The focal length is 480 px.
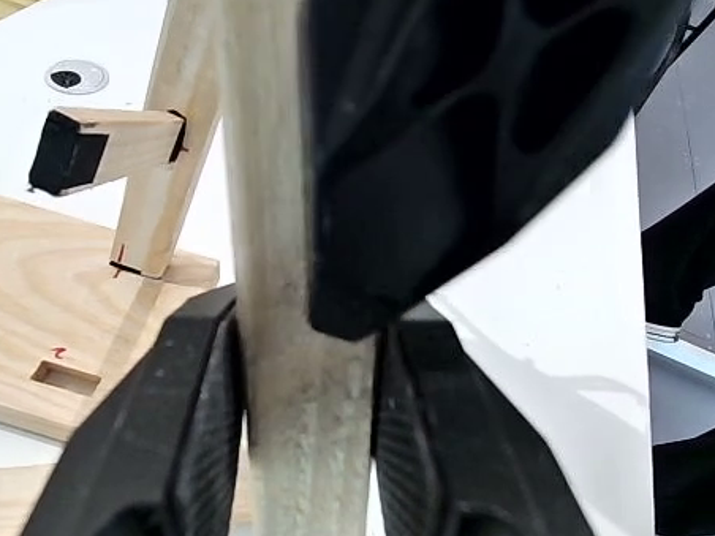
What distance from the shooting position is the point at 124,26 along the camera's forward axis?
0.526 m

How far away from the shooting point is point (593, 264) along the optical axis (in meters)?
0.465

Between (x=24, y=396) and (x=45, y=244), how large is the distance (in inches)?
4.25

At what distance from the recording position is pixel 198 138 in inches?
9.78

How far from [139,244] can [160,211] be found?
0.033 metres

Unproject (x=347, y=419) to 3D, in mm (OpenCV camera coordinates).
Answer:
(-2, 26, 81)

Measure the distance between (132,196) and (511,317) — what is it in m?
0.298

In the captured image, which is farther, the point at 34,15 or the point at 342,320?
the point at 34,15

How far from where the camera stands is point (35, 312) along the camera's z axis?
272mm

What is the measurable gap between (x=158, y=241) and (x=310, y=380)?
24.0 cm

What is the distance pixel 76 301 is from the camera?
0.930 feet

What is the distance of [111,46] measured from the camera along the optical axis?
497 millimetres

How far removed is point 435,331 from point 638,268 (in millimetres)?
472

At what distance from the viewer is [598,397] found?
373mm

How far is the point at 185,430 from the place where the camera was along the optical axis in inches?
2.26

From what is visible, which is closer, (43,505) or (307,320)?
(43,505)

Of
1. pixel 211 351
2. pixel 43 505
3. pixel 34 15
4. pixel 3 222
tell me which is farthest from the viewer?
pixel 34 15

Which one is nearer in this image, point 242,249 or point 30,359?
point 242,249

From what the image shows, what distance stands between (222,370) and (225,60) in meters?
0.044

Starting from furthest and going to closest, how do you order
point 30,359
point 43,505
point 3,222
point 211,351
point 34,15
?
point 34,15, point 3,222, point 30,359, point 211,351, point 43,505

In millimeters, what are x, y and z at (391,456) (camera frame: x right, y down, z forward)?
(5, 28, 71)

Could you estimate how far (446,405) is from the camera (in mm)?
63

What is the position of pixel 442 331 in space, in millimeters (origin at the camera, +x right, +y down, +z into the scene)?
(13, 10, 77)
